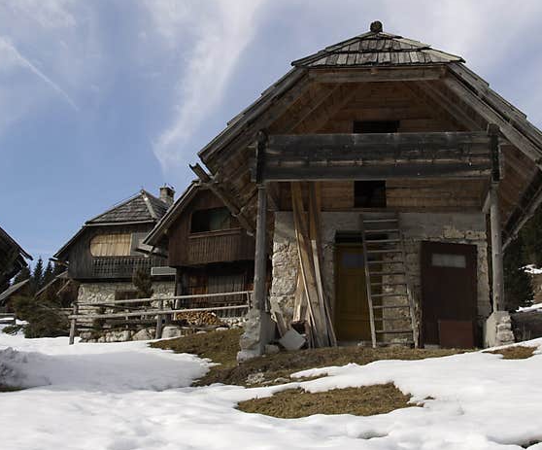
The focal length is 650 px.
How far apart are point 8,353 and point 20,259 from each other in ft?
6.49

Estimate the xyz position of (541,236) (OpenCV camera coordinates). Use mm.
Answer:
(28836, 1268, 66966)

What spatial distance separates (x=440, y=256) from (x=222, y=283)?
57.7 feet

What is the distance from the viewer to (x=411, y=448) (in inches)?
200

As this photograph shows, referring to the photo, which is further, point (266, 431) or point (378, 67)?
point (378, 67)

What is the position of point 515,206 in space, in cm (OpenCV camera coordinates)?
(584, -44, 1503)

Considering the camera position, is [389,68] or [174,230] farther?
[174,230]

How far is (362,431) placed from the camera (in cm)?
569

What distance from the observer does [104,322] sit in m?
26.6

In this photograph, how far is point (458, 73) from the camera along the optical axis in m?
12.5

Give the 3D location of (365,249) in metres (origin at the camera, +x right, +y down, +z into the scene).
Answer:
(2.07, 0.53, 13.99)

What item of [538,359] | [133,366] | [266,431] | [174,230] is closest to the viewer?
[266,431]

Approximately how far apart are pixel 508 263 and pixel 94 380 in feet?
122

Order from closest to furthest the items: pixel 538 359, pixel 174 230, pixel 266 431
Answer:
1. pixel 266 431
2. pixel 538 359
3. pixel 174 230

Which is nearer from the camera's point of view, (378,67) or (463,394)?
(463,394)

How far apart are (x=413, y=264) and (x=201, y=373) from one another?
197 inches

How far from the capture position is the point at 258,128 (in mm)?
13465

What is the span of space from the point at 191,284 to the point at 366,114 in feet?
60.5

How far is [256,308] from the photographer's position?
40.7 feet

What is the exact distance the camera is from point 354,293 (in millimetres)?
14503

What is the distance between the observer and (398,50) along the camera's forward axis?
13224 mm

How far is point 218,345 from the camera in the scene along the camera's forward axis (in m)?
16.2

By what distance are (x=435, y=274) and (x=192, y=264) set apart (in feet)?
58.4
